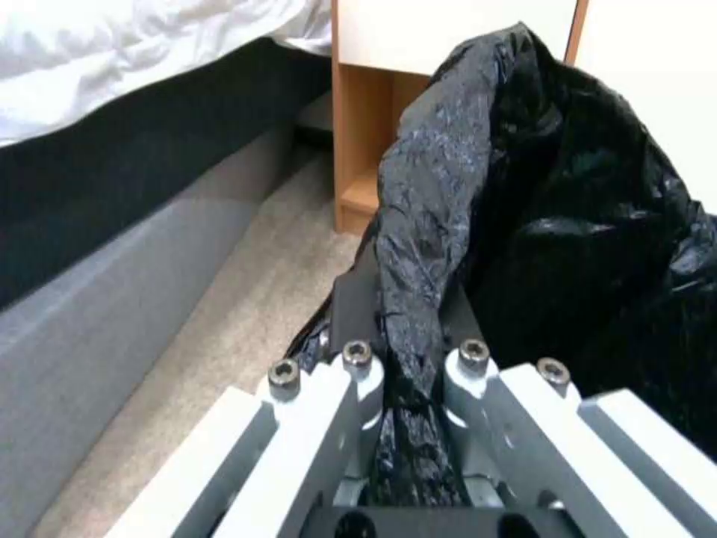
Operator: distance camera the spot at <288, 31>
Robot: The camera is 59.7 centimetres from the spot at <288, 31>.
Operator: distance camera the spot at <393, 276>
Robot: The camera is 10.5 centimetres from the spot at <393, 276>.
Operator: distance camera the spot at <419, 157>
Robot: The camera is 12.1 centimetres from the spot at <419, 157>.
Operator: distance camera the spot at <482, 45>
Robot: The camera is 13.9 centimetres from the spot at <482, 45>.
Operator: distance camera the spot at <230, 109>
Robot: The camera is 57.3 centimetres from the spot at <230, 109>.
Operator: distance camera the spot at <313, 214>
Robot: The camera is 86.0 centimetres from the spot at <313, 214>.
